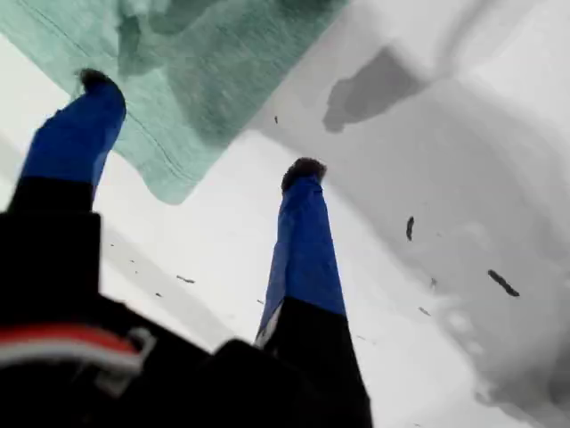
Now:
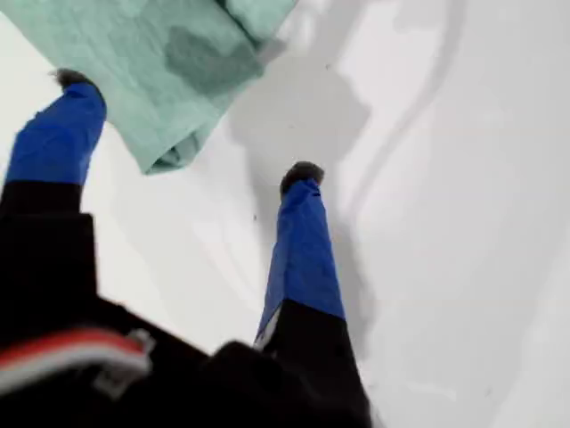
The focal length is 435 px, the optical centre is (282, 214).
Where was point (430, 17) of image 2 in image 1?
out of view
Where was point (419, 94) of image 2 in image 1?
out of view
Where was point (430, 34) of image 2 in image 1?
out of view
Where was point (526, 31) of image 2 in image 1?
out of view
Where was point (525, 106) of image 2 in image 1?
out of view
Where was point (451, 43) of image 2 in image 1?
out of view
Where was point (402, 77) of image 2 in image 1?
out of view
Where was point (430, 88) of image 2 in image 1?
out of view
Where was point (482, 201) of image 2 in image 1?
out of view
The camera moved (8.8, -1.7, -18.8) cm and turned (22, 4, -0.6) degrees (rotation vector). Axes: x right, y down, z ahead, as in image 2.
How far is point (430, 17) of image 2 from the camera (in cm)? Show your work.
Same point in image 1: out of view, so can't triangulate
Estimated depth ~ 28.0 cm
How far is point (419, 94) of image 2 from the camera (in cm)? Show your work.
Same point in image 1: out of view, so can't triangulate
Estimated depth ~ 30.2 cm
